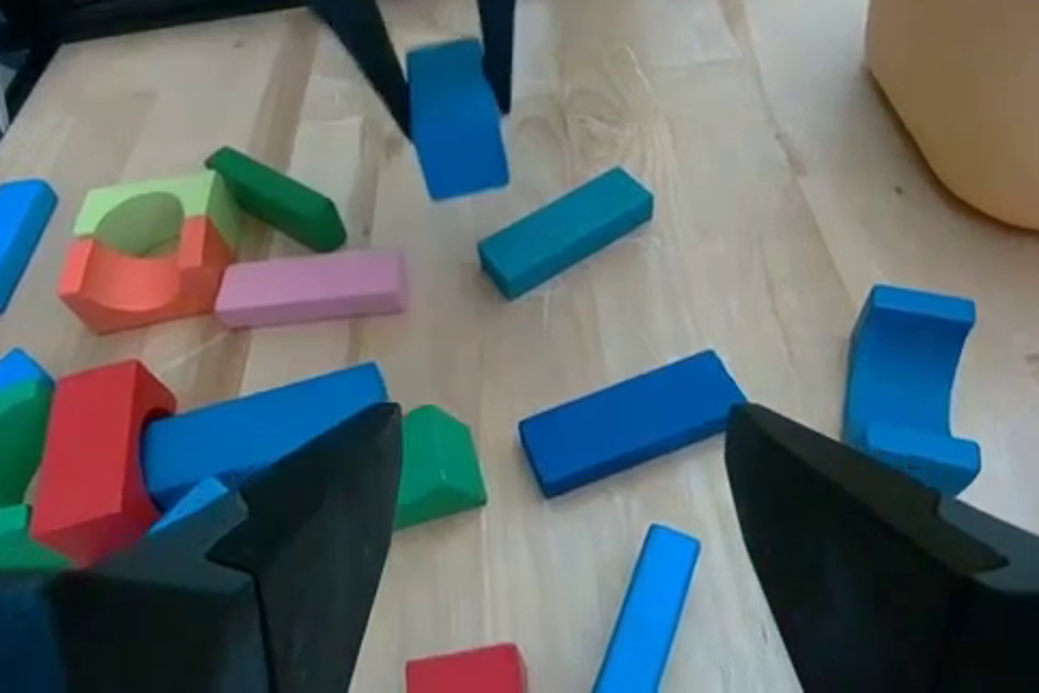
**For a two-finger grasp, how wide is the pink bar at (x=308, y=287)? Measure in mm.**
27 mm

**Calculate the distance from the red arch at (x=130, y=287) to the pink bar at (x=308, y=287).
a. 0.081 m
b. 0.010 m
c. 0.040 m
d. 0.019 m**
a. 0.081 m

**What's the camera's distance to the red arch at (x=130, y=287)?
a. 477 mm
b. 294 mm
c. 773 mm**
b. 294 mm

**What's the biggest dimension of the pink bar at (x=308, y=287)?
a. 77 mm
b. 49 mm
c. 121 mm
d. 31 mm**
a. 77 mm

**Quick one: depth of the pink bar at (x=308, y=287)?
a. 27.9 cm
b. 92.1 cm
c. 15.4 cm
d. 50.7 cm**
a. 27.9 cm

